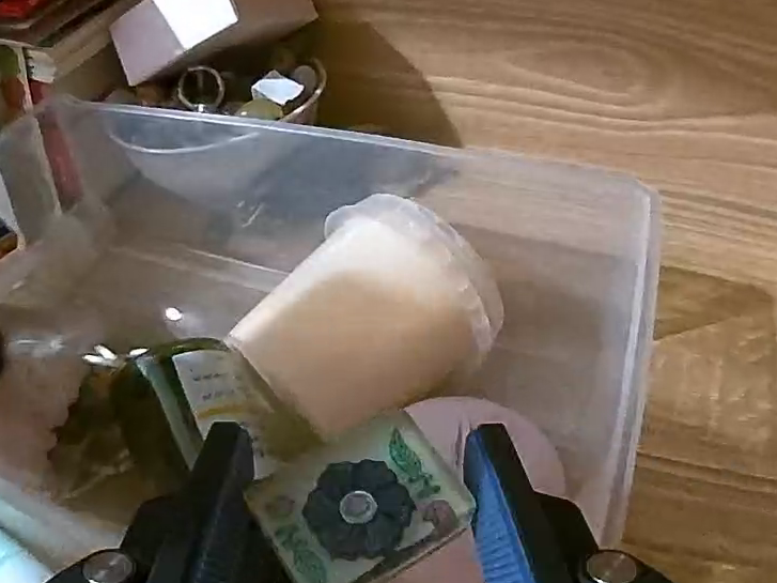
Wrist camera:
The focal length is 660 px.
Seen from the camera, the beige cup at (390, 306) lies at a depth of 18.7cm.
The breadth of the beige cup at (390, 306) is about 6.9cm.
